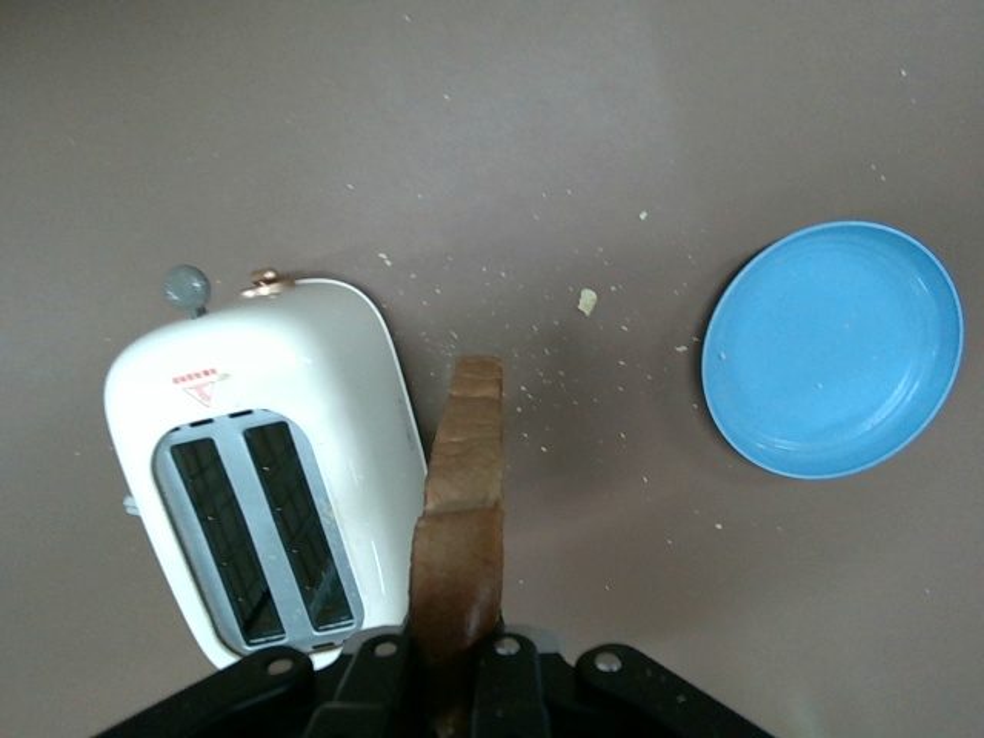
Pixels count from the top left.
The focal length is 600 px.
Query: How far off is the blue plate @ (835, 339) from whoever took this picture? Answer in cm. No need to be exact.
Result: Looks like 46 cm.
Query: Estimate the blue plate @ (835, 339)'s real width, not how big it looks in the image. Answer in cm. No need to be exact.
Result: roughly 20 cm
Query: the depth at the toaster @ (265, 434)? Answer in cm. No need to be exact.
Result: The camera is 34 cm from the toaster @ (265, 434).
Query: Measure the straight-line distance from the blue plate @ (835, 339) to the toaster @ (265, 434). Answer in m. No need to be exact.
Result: Approximately 0.42 m.
